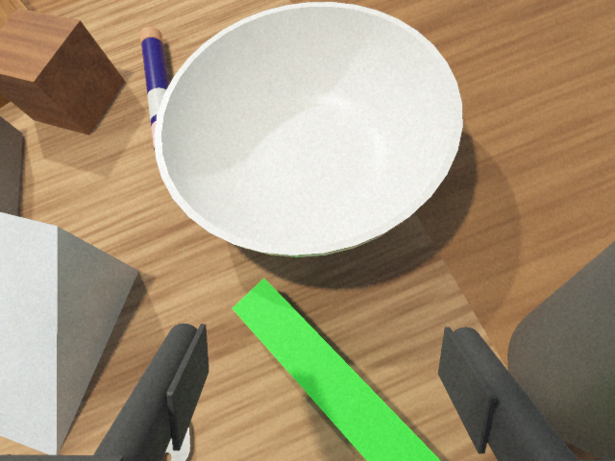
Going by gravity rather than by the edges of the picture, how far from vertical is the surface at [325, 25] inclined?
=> 18°.
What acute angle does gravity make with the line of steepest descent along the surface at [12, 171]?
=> 0°.
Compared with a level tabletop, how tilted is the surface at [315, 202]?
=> 1°.
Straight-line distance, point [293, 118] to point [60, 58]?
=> 12 centimetres.
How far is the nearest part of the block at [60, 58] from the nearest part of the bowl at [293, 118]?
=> 7 centimetres.
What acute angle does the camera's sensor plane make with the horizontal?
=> 23°.
